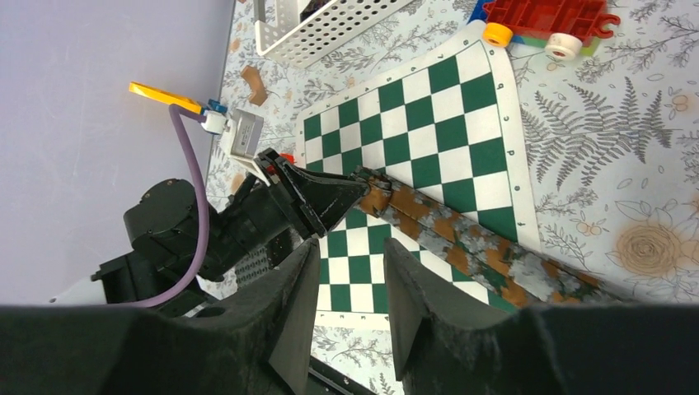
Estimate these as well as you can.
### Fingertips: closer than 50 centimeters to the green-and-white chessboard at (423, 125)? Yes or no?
Yes.

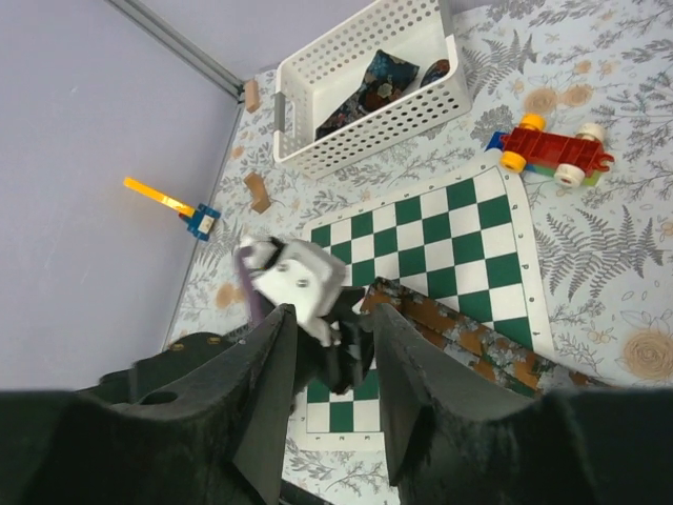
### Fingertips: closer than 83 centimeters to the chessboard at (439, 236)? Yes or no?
Yes.

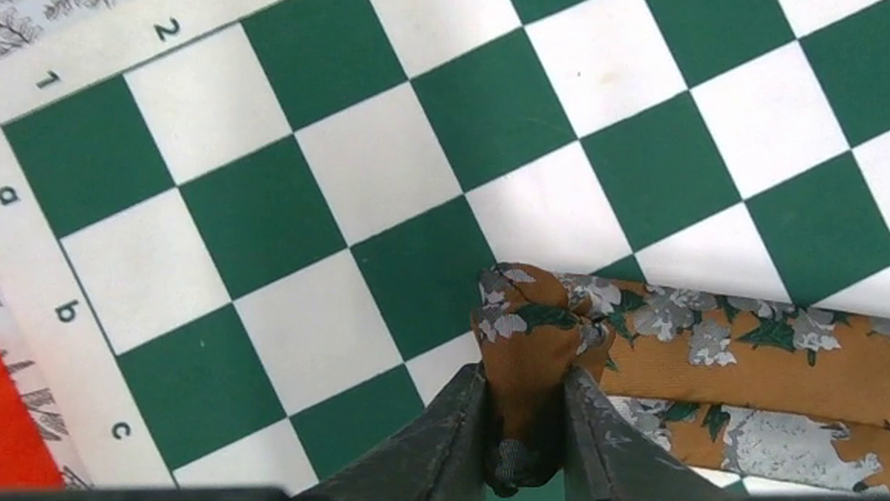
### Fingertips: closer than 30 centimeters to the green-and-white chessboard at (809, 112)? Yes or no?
Yes.

